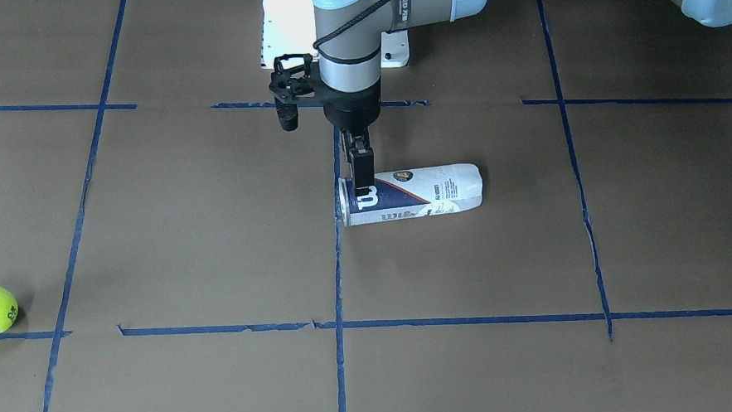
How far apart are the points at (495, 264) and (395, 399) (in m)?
0.261
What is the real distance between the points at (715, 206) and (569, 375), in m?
0.404
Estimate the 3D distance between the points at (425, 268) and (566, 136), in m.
0.359
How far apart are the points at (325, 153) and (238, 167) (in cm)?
14.4
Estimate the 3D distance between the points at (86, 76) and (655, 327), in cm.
102.1
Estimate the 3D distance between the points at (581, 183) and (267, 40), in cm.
60.6
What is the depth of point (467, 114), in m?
1.002
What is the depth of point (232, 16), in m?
1.068
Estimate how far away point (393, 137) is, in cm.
97.0
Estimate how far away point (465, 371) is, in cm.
81.2
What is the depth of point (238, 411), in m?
0.778
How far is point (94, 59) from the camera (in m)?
1.011
